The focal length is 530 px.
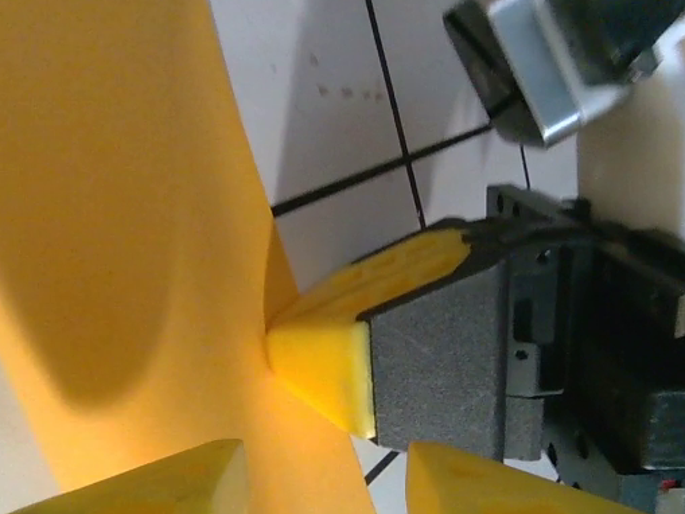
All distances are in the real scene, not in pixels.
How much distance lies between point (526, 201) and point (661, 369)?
6.6cm

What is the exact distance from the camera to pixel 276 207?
163 millimetres

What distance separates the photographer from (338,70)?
0.186m

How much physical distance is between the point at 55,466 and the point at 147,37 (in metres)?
0.106

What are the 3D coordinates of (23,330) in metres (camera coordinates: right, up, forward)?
(-0.068, -0.016, 0.110)

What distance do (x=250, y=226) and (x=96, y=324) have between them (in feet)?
0.172

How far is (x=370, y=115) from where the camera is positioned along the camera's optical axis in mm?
197

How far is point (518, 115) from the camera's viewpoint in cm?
13.8

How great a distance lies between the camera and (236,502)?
0.083m

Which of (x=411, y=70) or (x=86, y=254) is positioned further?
(x=411, y=70)

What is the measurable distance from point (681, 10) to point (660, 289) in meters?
0.056

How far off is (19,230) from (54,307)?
18 mm

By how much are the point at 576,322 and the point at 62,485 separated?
4.99 inches

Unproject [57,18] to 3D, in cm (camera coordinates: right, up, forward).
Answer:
(-6.4, 5.4, 11.8)

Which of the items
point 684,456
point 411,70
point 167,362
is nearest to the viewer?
point 684,456

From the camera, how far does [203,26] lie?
14.7cm

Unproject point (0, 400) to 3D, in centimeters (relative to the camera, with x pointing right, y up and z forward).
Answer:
(-7.1, -3.0, 10.6)

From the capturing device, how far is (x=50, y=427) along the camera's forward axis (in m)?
0.113

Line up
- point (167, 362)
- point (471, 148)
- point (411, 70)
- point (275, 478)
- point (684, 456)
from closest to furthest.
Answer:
point (684, 456), point (167, 362), point (275, 478), point (411, 70), point (471, 148)

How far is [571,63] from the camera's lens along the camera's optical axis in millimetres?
121

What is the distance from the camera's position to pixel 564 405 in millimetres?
138

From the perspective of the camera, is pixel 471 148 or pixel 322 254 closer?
pixel 322 254

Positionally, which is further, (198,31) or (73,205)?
(198,31)
